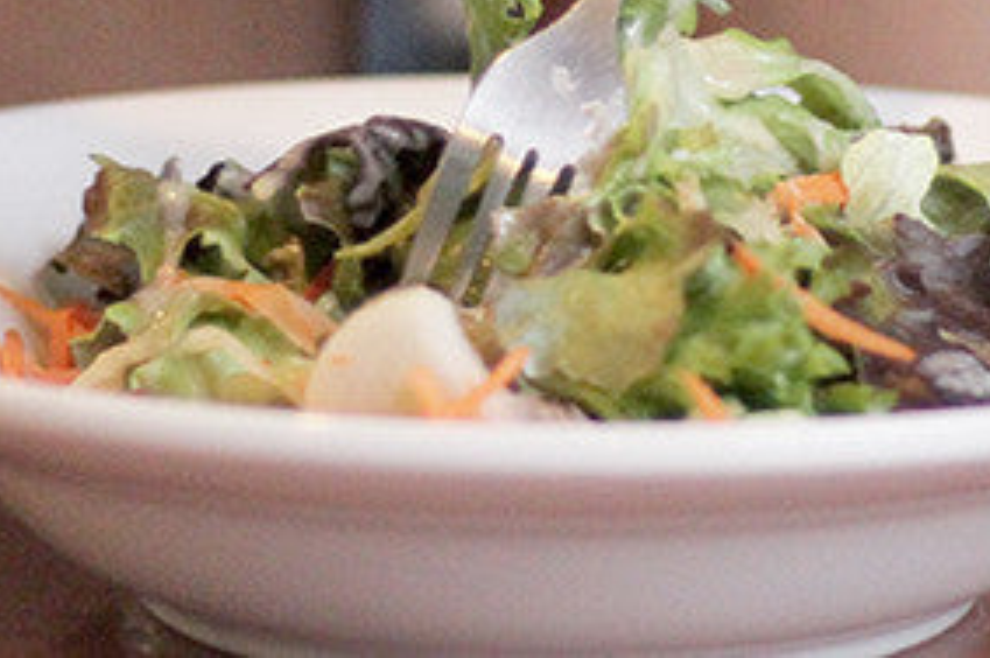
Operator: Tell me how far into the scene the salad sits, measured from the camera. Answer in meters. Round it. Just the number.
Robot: 0.62
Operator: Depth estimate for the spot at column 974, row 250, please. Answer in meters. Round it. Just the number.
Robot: 0.66
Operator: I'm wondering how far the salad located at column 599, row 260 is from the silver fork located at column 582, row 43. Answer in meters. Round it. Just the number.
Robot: 0.07
